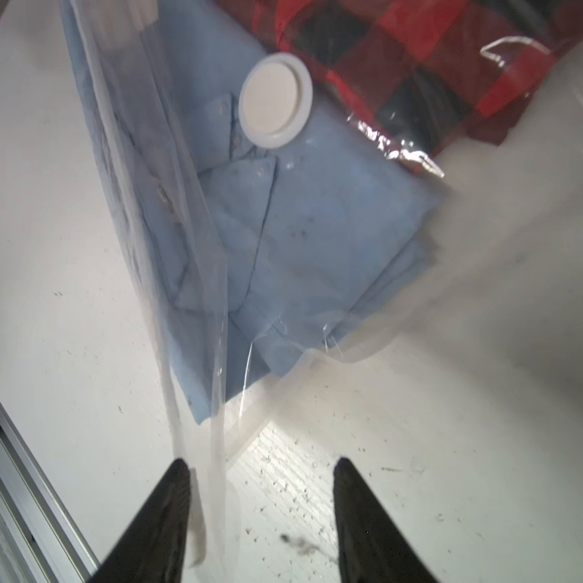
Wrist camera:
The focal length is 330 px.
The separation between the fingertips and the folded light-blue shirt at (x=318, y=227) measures 13.0 centimetres.
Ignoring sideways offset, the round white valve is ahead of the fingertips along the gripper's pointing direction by 14.4 centimetres.
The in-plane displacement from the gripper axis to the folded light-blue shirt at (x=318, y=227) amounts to 3.5 centimetres right and 3.4 centimetres up.
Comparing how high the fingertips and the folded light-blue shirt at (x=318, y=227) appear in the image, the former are lower.
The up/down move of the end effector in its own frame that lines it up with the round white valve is 9.4 centimetres up.
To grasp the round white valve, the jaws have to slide right.
